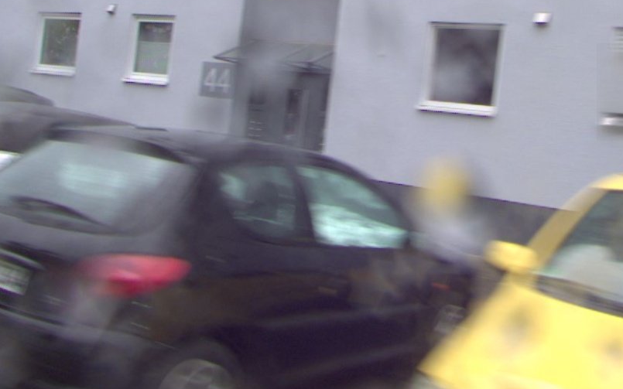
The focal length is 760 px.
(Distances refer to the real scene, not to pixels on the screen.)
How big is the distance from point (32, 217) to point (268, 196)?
1.29 meters

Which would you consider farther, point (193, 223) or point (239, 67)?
point (239, 67)

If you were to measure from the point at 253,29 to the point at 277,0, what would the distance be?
0.68m

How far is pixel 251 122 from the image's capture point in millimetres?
13686

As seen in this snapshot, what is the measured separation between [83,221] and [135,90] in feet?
39.6

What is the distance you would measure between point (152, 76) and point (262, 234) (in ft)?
37.4

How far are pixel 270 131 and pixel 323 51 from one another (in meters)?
1.76

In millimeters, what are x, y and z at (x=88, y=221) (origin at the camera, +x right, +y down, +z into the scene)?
(-910, 105, 3272)

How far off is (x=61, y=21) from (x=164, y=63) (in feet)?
10.8

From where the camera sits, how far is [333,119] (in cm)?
1211

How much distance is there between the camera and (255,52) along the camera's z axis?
13.4 meters

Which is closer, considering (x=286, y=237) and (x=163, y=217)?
(x=163, y=217)

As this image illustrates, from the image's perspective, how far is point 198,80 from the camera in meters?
13.9

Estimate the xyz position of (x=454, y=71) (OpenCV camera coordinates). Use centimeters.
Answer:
(274, -225, 1427)

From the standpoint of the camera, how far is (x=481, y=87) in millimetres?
13932

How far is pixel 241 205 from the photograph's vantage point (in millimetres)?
3704

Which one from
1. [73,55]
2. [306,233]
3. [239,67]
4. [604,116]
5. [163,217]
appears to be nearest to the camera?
[163,217]

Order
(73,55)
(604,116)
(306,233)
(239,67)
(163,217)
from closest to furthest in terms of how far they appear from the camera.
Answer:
(163,217) → (306,233) → (604,116) → (239,67) → (73,55)

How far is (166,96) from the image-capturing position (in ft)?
47.3

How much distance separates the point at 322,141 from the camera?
41.8 ft

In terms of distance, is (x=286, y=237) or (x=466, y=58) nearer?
(x=286, y=237)

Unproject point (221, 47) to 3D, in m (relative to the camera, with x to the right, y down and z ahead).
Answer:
(-1.56, -2.51, 13.62)

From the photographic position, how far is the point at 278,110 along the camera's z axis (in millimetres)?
13294
